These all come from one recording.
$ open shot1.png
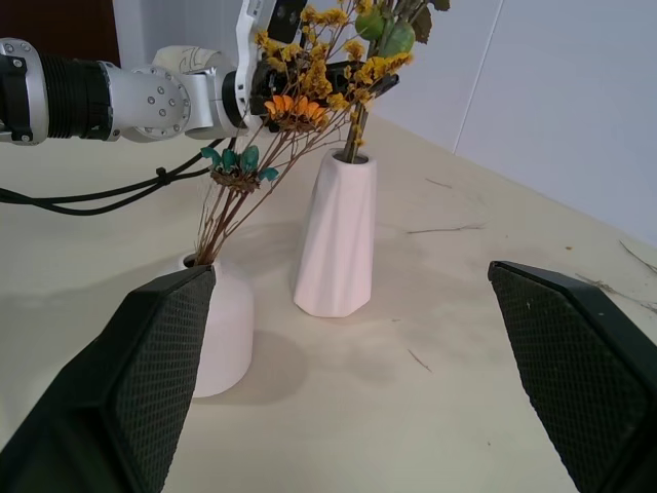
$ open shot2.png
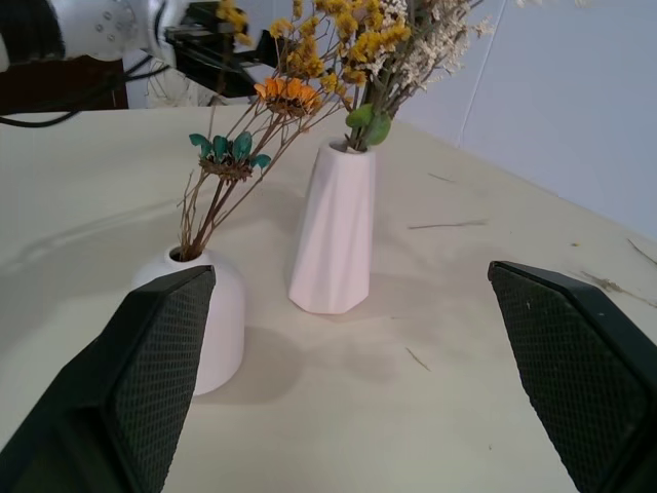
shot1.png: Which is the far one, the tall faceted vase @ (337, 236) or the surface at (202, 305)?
The tall faceted vase @ (337, 236)
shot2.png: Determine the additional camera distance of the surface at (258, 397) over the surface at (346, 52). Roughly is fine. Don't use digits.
Sixty-nine millimetres
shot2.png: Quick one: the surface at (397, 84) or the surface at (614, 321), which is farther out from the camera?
The surface at (397, 84)
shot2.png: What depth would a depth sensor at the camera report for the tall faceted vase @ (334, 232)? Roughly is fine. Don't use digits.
Three hundred twenty-two millimetres
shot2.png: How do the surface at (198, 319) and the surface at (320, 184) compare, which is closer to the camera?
The surface at (198, 319)
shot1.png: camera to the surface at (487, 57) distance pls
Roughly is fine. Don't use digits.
Seven hundred sixty-four millimetres
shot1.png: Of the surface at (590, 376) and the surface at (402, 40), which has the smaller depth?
The surface at (590, 376)
